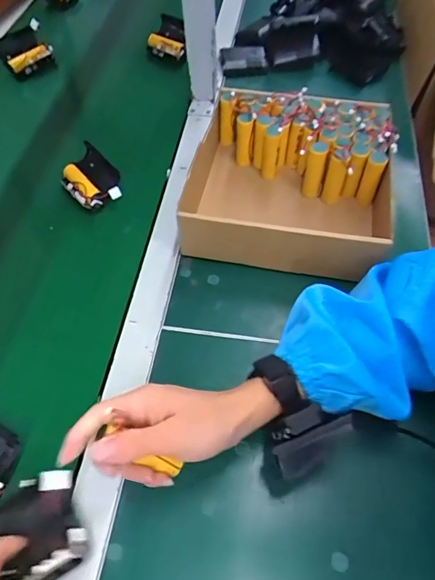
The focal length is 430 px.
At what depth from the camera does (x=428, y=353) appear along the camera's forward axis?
35.9cm

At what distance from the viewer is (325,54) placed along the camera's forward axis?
699mm

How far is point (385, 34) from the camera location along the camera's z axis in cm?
69.9

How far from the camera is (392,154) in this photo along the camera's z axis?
509mm

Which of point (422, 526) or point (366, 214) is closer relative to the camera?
point (422, 526)

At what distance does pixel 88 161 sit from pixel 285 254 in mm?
308

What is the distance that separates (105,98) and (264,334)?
761 mm

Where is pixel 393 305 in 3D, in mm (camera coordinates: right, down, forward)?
(149, 13, 360)

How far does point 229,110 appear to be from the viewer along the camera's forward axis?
56.3cm

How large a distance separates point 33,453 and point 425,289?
371 millimetres

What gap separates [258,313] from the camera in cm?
46.8

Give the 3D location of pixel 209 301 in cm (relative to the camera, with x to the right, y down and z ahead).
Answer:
(-0.9, 1.3, 48.1)

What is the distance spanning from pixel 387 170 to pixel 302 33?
335mm

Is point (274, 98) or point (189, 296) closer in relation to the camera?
point (189, 296)

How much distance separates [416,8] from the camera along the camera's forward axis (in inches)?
27.56

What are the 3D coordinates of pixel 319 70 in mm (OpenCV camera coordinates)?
(169, -363, 705)

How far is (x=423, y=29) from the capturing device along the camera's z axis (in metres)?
0.695

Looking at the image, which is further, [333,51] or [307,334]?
[333,51]

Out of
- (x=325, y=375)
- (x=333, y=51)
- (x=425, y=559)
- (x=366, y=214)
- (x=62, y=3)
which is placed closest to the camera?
(x=325, y=375)

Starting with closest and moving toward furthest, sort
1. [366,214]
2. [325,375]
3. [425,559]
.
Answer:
[325,375], [425,559], [366,214]

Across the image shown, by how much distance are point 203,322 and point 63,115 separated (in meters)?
0.864

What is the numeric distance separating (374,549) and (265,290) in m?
0.269

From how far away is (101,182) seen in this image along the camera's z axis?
0.553 meters
